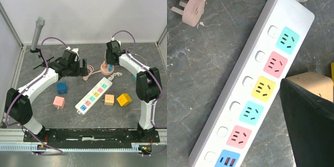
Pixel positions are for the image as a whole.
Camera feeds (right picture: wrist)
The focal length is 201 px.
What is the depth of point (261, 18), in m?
0.306
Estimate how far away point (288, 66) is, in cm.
31.8
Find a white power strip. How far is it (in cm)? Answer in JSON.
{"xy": [256, 81], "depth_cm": 30.3}
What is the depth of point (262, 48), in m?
0.297
